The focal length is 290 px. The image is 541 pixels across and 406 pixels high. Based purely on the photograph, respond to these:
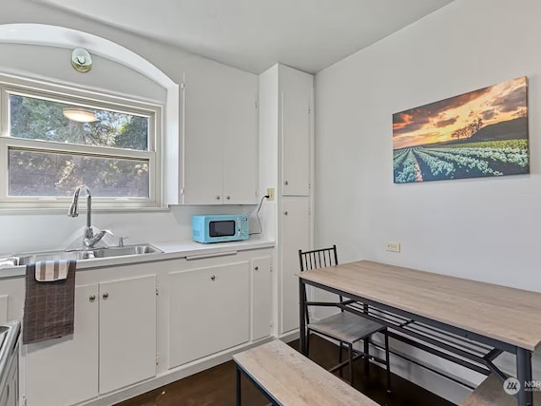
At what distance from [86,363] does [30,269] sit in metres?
0.69

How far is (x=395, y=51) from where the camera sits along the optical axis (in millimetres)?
2306

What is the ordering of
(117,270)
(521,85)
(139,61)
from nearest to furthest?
(521,85), (117,270), (139,61)

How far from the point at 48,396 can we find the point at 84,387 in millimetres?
175

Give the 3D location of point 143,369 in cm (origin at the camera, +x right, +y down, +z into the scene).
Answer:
(-89, 117, 211)

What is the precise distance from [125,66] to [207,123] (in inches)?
32.9

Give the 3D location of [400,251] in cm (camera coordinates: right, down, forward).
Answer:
(101, 38, 225)

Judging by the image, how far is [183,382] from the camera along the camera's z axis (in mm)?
2246

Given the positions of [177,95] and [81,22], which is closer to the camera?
[81,22]

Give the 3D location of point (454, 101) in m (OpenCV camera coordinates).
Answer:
(1.23, -0.68, 1.91)

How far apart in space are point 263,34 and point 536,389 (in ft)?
8.89

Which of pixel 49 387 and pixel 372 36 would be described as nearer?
pixel 49 387

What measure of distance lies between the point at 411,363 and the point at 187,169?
239 centimetres

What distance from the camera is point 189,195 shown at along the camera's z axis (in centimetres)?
269

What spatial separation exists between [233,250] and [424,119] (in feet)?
5.95

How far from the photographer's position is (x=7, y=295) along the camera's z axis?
5.58 ft

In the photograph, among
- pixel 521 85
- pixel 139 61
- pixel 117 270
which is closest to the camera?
pixel 521 85

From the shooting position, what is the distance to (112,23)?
88.2 inches

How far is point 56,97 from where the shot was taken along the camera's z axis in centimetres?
241

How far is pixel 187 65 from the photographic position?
8.74ft

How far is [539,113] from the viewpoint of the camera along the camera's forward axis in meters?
1.56

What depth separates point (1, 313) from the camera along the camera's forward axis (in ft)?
5.52
